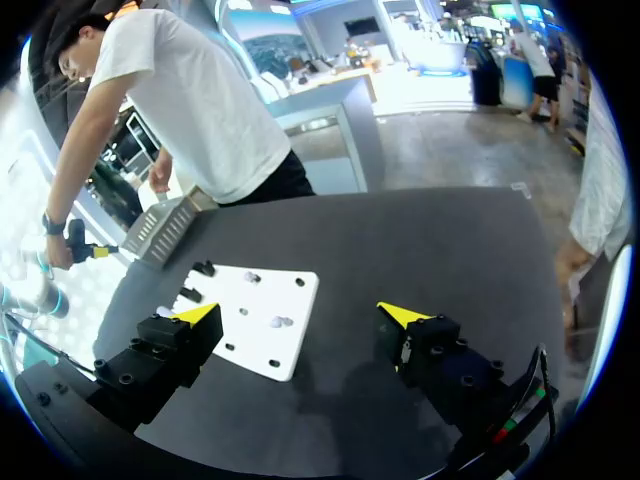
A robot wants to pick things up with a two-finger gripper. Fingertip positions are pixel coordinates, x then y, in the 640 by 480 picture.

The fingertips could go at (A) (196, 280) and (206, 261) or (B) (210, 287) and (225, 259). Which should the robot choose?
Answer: A

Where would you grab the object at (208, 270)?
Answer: [[202, 282], [215, 259]]

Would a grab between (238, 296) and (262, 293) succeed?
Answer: No

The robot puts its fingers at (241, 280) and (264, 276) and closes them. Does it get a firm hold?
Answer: Yes

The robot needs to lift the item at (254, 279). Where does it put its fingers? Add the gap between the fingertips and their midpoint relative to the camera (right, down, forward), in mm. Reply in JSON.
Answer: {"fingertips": [[247, 287], [258, 269]], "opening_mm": 37, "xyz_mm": [-91, 74, 337]}

